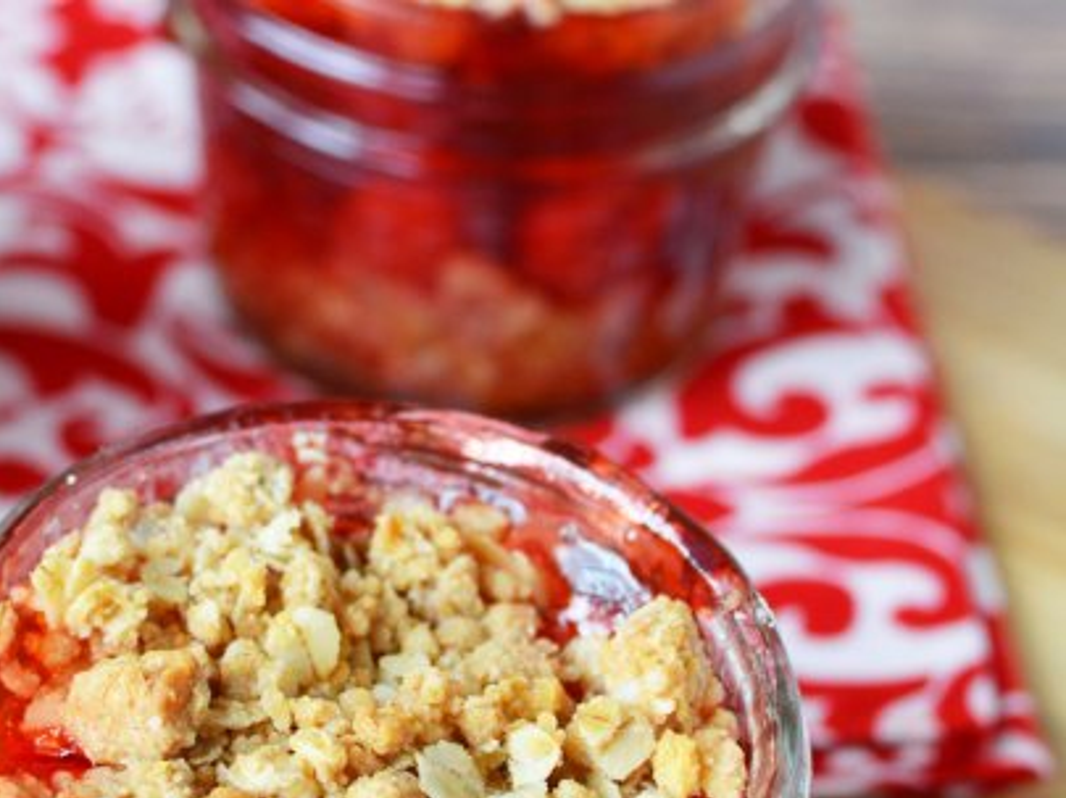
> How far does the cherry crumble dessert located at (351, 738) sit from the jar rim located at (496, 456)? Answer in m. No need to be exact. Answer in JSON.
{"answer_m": 0.04}
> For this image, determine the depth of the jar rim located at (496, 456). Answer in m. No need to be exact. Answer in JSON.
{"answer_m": 0.32}
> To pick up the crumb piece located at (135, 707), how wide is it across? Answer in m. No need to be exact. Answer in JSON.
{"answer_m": 0.01}
